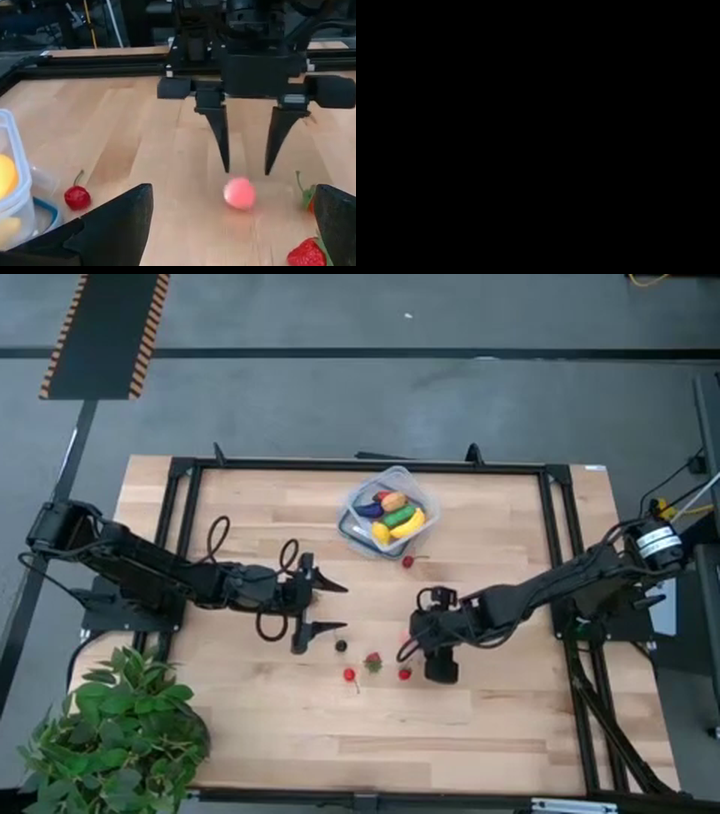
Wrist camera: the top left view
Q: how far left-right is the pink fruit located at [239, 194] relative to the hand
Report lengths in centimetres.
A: right 2.0 centimetres
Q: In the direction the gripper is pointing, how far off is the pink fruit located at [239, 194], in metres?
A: ~0.159 metres
